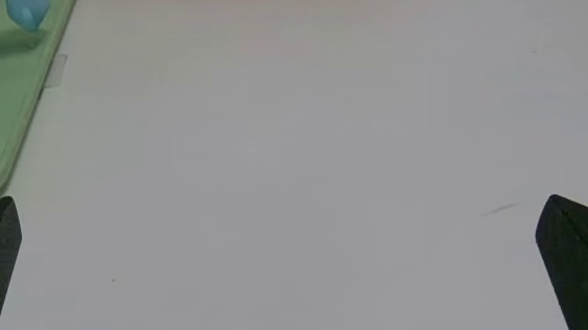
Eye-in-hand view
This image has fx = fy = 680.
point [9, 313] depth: 218 mm
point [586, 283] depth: 105 mm
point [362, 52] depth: 367 mm
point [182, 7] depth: 397 mm
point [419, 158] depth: 299 mm
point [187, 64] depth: 349 mm
